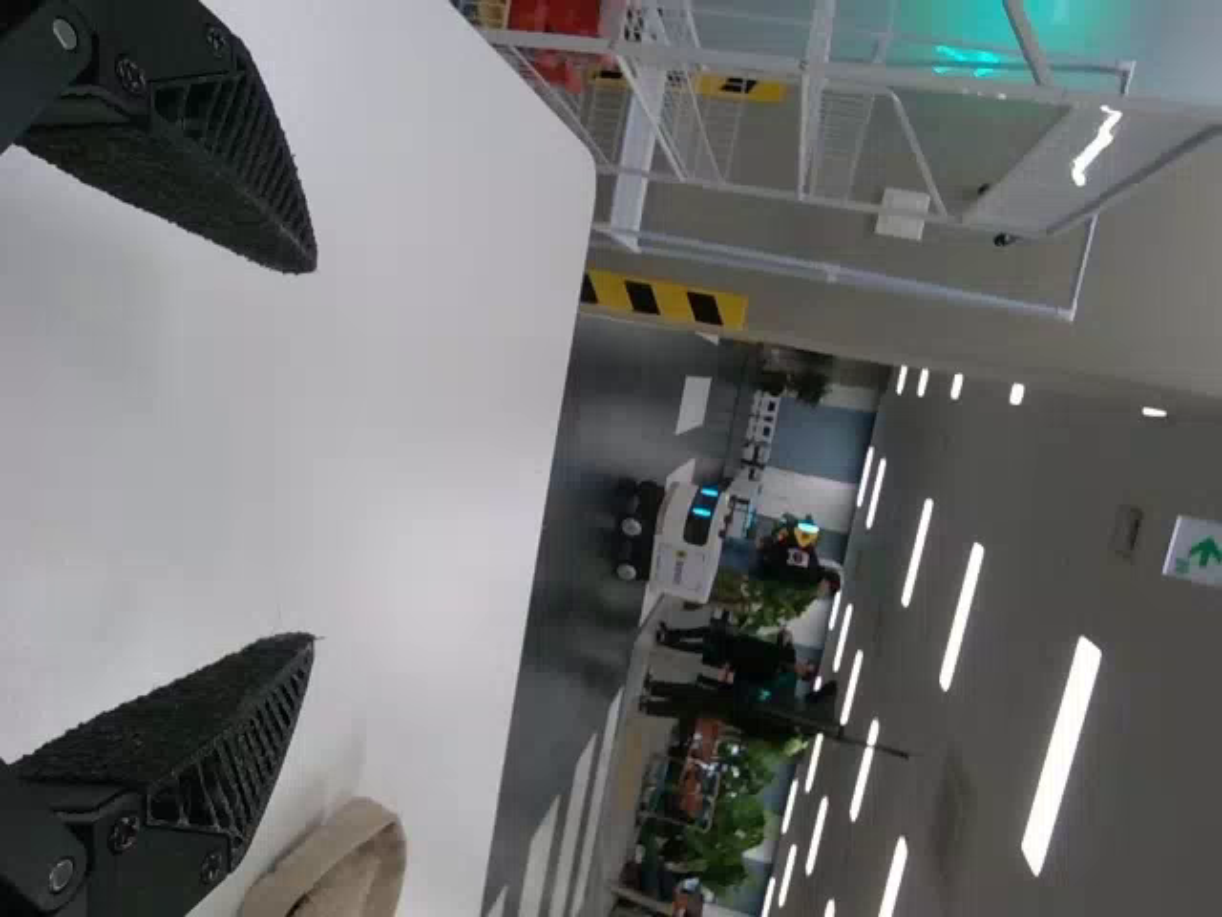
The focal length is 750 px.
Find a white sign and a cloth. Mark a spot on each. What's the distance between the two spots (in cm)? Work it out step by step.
White sign: pixel (1194, 553), depth ~ 271.0 cm
Cloth: pixel (346, 870), depth ~ 37.6 cm
Gap across the image ~ 227.4 cm
Depth gap = 271.0 - 37.6 = 233.4 cm
Total distance = sqrt(gap across the image**2 + depth gap**2) = sqrt(227.4**2 + 233.4**2) = 325.9 cm
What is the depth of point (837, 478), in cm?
1124.0
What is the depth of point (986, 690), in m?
5.148
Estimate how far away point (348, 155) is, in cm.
29.7
